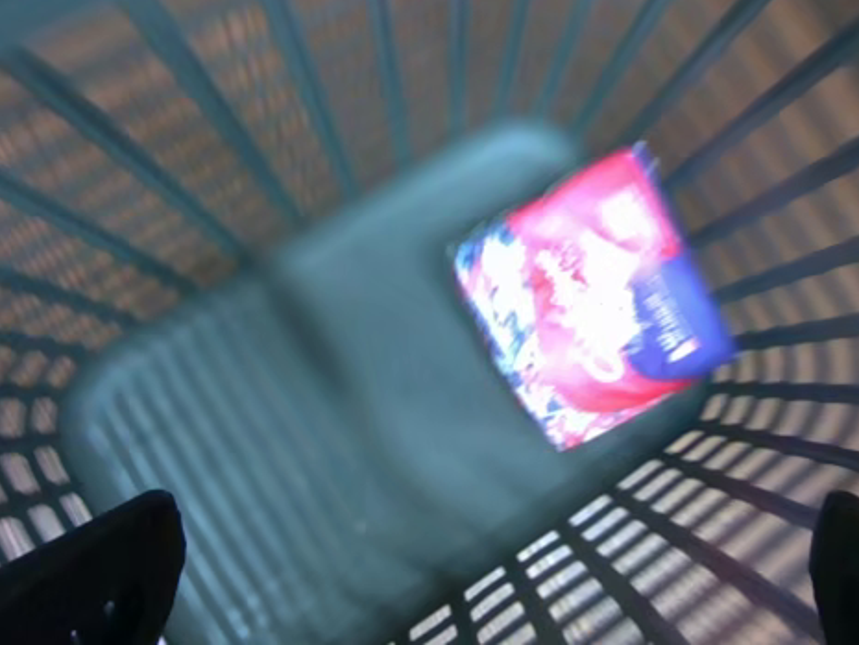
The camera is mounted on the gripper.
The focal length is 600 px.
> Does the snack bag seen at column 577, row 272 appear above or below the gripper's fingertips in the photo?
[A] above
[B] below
A
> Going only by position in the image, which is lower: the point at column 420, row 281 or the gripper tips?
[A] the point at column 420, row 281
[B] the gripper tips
B
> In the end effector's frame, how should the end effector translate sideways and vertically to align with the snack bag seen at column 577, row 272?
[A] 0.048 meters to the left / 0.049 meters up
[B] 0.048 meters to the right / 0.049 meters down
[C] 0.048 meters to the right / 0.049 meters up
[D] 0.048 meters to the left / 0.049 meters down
B
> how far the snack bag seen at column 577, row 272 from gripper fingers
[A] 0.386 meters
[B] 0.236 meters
B
